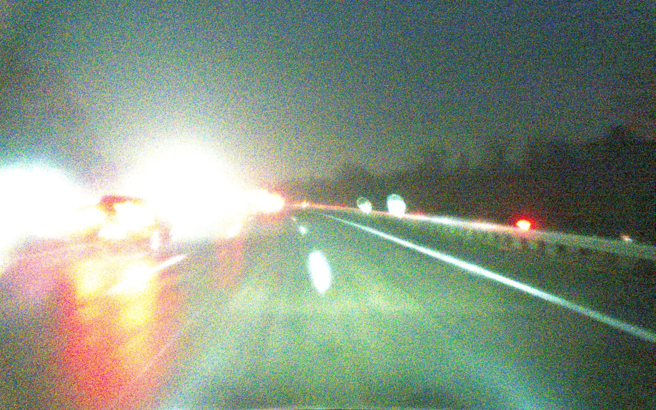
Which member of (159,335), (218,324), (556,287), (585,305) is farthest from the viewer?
(556,287)

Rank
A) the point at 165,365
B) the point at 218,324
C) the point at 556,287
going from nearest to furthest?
the point at 165,365 < the point at 218,324 < the point at 556,287

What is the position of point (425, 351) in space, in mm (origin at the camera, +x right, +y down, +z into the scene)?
(974, 1512, 5847)

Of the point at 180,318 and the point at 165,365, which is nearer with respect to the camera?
the point at 165,365

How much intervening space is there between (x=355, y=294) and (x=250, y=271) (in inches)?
140

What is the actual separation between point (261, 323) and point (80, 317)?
2.51 m

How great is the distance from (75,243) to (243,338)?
9.55 meters

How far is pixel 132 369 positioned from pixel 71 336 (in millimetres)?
1630

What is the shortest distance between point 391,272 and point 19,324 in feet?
25.1

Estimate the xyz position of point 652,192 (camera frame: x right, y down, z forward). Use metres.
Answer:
(16.18, -0.42, 27.95)

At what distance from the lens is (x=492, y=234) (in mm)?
22200

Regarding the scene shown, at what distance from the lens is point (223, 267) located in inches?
514

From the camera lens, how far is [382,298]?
898cm

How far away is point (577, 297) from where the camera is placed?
871cm

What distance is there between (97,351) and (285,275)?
629 cm

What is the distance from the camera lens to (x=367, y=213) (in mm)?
55287

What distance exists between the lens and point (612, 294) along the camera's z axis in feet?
31.3

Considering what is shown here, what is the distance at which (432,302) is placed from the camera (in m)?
8.67

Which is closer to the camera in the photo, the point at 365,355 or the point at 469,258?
the point at 365,355

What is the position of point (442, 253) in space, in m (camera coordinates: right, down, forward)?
(3.28, 1.48, 16.58)

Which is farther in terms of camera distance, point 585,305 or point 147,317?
point 585,305

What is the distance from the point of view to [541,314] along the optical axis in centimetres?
778

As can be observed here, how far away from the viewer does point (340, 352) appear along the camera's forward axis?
235 inches
